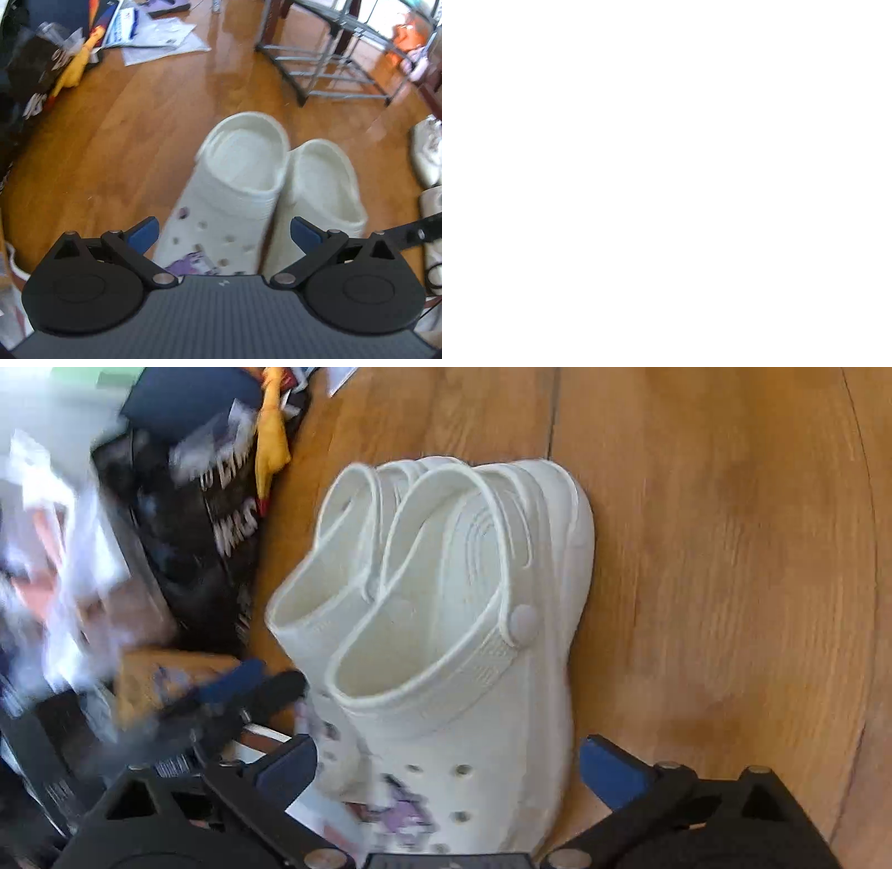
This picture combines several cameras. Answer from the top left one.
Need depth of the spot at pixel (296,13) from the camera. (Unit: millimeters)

942

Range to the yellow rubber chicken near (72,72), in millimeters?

318

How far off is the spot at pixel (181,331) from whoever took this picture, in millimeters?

39

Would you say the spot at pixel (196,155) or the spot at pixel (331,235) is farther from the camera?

spot at pixel (196,155)

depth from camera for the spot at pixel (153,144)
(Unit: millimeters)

302

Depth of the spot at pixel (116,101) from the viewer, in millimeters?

339

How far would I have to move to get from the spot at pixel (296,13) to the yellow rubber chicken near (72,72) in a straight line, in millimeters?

1280

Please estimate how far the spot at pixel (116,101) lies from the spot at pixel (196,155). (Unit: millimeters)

200

